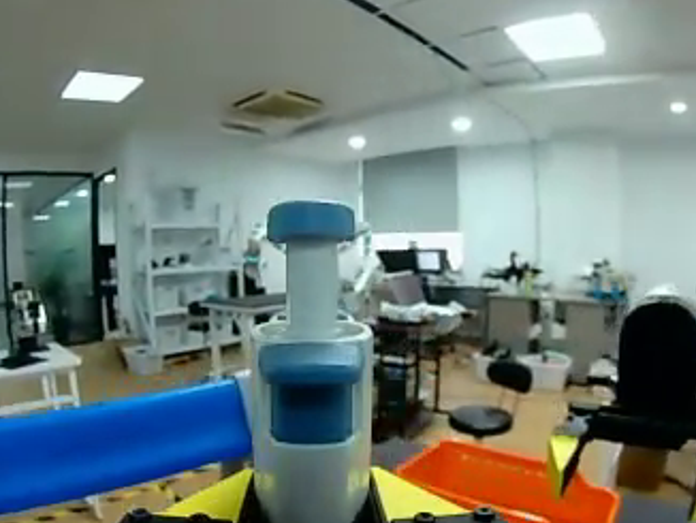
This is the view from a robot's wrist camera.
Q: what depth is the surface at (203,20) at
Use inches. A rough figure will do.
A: Looks like 97in.
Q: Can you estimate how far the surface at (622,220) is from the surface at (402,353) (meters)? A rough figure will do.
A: Looks like 3.15m.
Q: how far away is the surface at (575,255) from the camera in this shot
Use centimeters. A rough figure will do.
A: 474cm.
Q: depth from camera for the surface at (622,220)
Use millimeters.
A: I'd say 4402mm.
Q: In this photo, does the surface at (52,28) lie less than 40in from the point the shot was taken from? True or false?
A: false
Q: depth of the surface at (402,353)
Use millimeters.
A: Maybe 3215mm.
